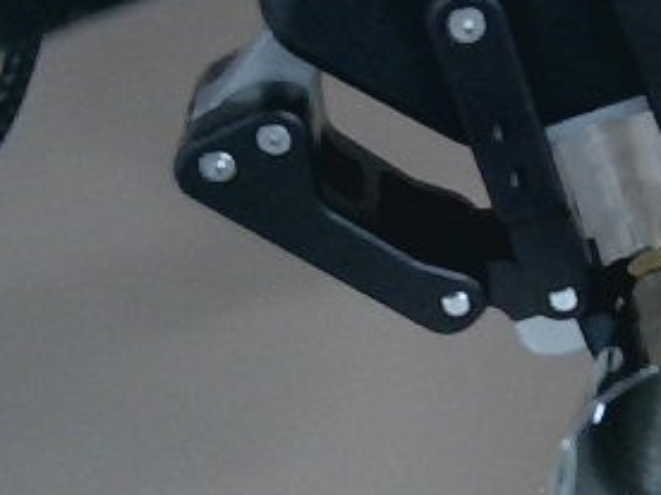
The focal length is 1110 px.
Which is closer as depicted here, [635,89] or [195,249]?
[635,89]

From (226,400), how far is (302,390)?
2.8cm

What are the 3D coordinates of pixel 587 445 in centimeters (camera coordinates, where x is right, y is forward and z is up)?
(3.9, 16.6, -3.1)

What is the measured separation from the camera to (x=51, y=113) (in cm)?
42.6

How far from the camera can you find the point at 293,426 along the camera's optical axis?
1.301 ft

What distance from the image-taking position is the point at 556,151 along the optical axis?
0.17 metres

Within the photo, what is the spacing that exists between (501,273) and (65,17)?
0.388 ft

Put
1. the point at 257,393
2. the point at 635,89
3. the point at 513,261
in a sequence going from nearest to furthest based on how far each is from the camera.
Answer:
the point at 635,89, the point at 513,261, the point at 257,393

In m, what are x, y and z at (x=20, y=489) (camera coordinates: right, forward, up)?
(-0.110, 0.420, -0.088)

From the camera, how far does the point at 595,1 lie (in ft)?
0.50

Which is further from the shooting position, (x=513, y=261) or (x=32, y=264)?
(x=32, y=264)

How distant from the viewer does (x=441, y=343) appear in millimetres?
385

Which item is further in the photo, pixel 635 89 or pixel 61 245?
pixel 61 245

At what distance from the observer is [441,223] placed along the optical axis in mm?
194

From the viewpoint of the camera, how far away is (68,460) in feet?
1.37

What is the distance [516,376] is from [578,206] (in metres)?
0.20

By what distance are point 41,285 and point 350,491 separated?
0.444 ft

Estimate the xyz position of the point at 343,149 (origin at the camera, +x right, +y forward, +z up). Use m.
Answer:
(0.002, 0.187, 0.016)

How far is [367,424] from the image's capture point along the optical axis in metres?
0.39

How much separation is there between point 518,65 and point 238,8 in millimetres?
269

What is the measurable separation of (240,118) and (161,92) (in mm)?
255

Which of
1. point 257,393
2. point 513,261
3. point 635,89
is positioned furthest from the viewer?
point 257,393

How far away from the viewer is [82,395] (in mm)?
417
